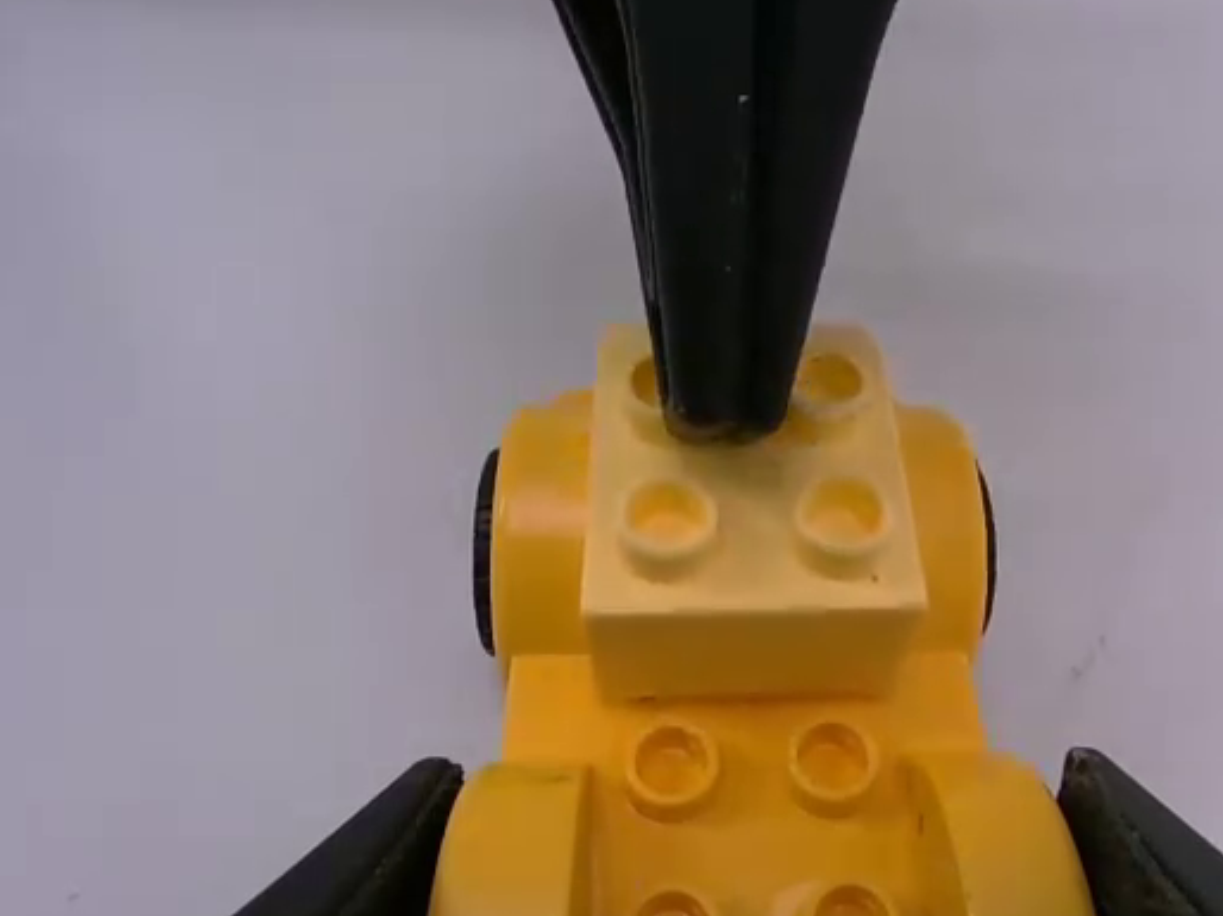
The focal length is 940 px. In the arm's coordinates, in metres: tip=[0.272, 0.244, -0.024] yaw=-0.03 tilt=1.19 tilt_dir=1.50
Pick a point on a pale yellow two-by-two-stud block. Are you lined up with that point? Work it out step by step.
Pale yellow two-by-two-stud block: at (755, 574)
Spot straight below the gripper: (759, 809)
Offset right in the picture ≈ -0.002 m
Offset up in the picture ≈ 0.014 m
Picture right, in the arm's axes = (cos(yaw), sin(yaw)) = (cos(-0.03), sin(-0.03)) = (1.000, -0.030)
Picture up, in the arm's axes = (-sin(yaw), cos(yaw)) = (0.030, 1.000)
Move = offset right * picture right + offset up * picture up = -0.002 * (1.000, -0.030) + 0.014 * (0.030, 1.000) = (-0.002, 0.014) m
Target = tip + move = (0.272, 0.244) + (-0.002, 0.014) = (0.270, 0.258) m
Length of the move = sqrt((-0.002)^2 + 0.014^2) = 0.014 m
Lined up (within 0.02 m)? 0.014 < 0.02, so yes
